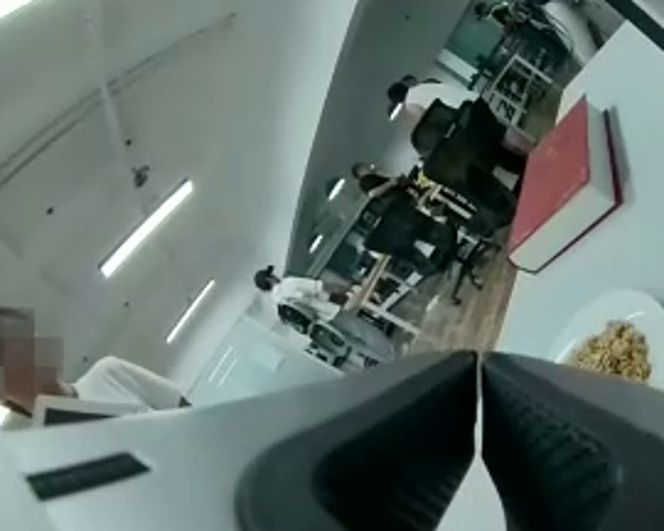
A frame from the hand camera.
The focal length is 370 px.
Between the spot at <510, 416> and the spot at <367, 330>, which is nearer the lens? The spot at <510, 416>
I'd like the distance from the camera to the spot at <581, 281>. Approximately 340 millimeters
Which has the lower depth value, the spot at <640, 99> or the spot at <586, 3>? The spot at <640, 99>
What's the depth of the spot at <222, 190> in this frame? Approximately 4272 millimeters
Tell me the distance from the viewpoint to the spot at <633, 436>. Approximately 55 millimeters
